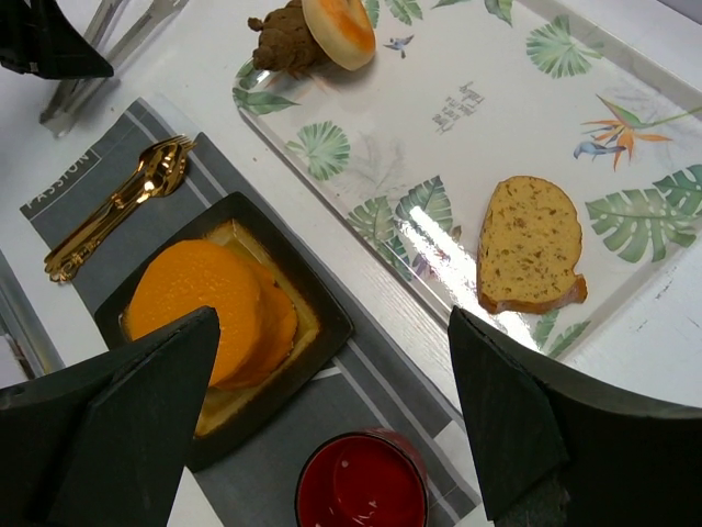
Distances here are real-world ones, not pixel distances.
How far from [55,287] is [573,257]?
0.53 meters

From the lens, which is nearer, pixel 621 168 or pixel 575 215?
pixel 575 215

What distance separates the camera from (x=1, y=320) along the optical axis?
1.563 feet

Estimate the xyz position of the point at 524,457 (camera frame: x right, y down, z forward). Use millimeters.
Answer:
(36, 38, 87)

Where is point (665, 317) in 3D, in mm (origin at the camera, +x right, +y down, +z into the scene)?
(256, 39, 346)

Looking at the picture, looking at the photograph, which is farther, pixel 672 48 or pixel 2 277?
pixel 2 277

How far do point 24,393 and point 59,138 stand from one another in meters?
0.58

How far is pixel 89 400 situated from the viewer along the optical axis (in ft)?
0.24

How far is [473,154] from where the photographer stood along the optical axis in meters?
0.41

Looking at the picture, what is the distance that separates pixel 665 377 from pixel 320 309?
0.28 m

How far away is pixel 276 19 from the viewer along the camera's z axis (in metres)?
0.44

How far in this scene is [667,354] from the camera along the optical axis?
340mm

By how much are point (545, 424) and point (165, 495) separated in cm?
9.1

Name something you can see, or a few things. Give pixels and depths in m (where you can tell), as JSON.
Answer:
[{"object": "bread", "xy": [203, 301]}, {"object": "plate", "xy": [329, 321], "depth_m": 0.379}]

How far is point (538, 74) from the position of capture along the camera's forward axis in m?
0.42

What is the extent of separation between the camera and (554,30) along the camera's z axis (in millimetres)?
431

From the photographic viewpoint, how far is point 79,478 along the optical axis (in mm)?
71

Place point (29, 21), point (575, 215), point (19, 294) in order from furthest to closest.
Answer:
point (19, 294)
point (29, 21)
point (575, 215)
